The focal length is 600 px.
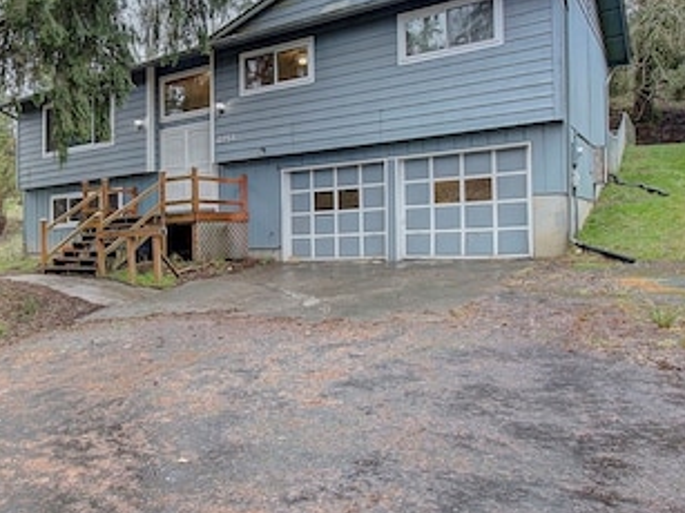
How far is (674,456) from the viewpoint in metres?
3.69

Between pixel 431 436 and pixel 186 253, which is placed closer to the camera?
pixel 431 436

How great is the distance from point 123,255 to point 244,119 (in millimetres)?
4088

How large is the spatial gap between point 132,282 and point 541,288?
6467 millimetres

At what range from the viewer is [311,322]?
23.4ft

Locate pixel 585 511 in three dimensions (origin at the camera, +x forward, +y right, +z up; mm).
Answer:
(3032, 982, -1083)

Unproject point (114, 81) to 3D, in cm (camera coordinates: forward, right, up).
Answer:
(734, -298, 231)

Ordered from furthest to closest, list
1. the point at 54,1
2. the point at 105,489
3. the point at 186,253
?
the point at 186,253
the point at 54,1
the point at 105,489

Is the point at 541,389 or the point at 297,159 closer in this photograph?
the point at 541,389

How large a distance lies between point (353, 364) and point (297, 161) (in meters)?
8.26

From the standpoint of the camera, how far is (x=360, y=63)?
12179 millimetres

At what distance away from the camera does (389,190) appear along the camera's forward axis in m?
12.2

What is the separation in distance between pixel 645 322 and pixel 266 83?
9.02m

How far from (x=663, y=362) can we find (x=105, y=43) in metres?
6.63

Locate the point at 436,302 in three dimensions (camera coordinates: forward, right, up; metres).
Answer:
(7.99, 1.04, -0.53)

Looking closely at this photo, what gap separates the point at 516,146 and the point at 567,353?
6252 mm

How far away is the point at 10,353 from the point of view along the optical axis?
6.25 metres

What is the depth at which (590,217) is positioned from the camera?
12972 mm

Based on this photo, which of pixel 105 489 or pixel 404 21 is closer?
pixel 105 489

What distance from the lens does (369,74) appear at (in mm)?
12089

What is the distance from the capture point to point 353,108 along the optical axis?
1220 cm

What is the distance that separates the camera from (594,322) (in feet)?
22.2

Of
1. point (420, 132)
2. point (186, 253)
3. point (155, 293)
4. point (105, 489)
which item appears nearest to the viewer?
point (105, 489)
